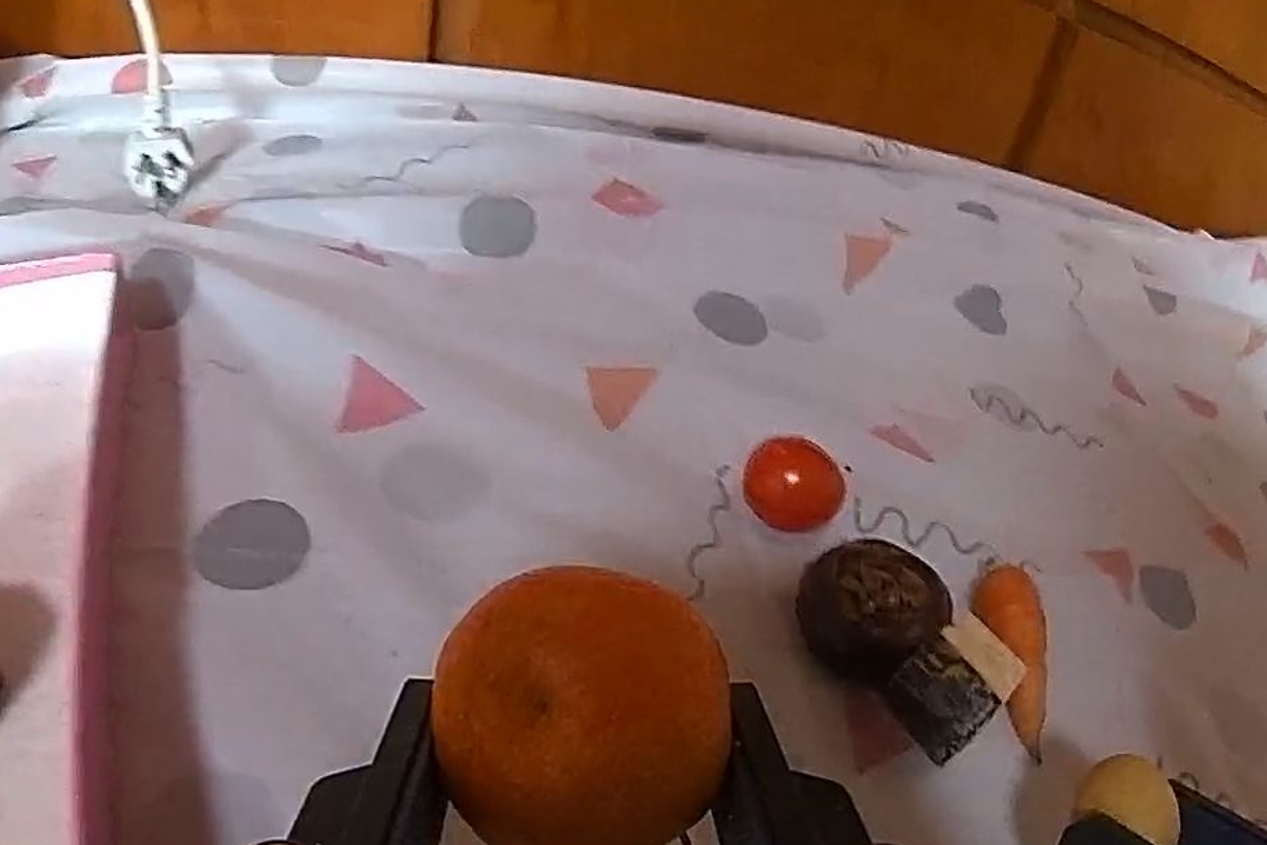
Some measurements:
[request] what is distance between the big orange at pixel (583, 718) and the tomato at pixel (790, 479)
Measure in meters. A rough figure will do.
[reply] 0.16
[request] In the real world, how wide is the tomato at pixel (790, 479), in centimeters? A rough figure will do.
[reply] 3
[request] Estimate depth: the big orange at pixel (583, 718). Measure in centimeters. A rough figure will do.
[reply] 9
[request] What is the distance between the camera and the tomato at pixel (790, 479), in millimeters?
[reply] 239
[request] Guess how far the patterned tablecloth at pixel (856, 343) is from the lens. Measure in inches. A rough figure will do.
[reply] 13
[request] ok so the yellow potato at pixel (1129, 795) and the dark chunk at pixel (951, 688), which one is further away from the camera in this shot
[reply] dark chunk
